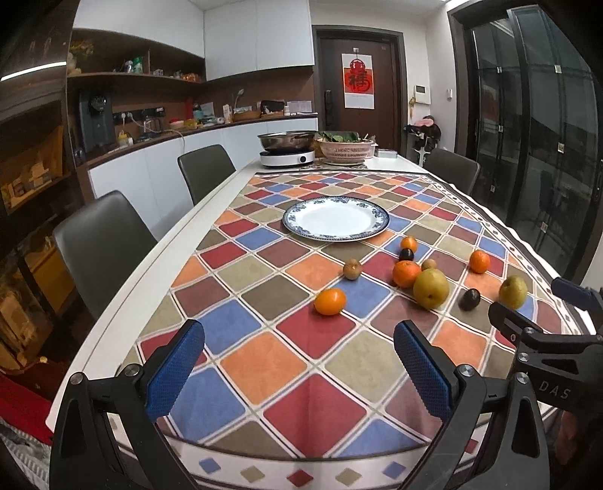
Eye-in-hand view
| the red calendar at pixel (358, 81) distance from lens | 192.1cm |
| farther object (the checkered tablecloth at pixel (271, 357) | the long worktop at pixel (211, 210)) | the long worktop |
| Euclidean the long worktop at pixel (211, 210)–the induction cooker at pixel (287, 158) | 45.6cm |
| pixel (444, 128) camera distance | 167.3cm |
